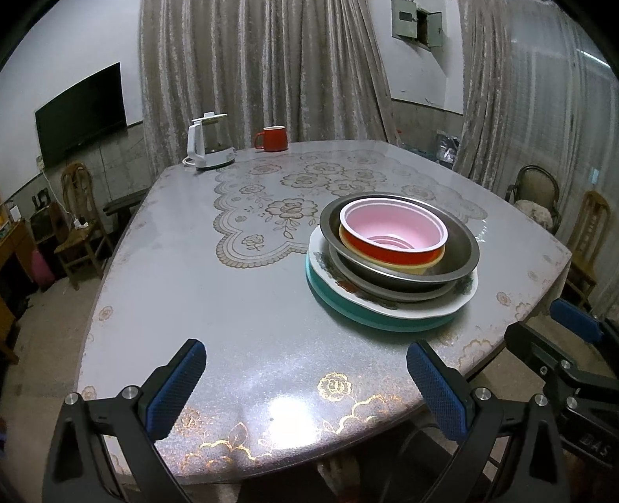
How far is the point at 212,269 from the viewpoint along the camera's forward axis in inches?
11.73

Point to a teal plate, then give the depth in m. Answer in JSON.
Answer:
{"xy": [347, 309], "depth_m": 0.220}

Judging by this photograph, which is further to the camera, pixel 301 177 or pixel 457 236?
pixel 301 177

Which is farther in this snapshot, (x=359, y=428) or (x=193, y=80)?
(x=193, y=80)

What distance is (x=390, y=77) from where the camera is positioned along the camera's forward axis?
1967mm

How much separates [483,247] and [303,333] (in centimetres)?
34.1

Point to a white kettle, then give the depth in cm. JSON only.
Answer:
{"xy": [207, 141], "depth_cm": 63.9}

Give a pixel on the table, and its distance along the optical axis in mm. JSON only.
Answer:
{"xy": [213, 293], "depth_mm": 262}

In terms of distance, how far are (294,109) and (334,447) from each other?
214.0 cm

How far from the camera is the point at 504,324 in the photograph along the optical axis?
21.3 cm

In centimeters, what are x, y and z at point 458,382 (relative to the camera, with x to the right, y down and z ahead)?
(5.6, 4.7, 6.7)

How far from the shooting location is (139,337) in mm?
206

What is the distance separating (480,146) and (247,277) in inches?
108.24

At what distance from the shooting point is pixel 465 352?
0.626ft

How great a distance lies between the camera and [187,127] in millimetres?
1591

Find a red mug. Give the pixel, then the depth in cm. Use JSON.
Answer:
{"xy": [273, 138], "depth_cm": 78.6}

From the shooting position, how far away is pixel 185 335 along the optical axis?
21.3 cm

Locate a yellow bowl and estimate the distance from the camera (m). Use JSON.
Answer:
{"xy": [421, 268], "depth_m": 0.203}

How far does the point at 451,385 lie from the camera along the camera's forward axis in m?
0.067

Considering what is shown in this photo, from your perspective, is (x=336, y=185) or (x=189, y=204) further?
(x=336, y=185)

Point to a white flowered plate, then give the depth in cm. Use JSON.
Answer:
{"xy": [457, 299], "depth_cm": 20.0}

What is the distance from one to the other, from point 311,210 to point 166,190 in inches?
17.01

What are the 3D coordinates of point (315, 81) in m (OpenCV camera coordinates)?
(0.054, -1.440, 1.682)
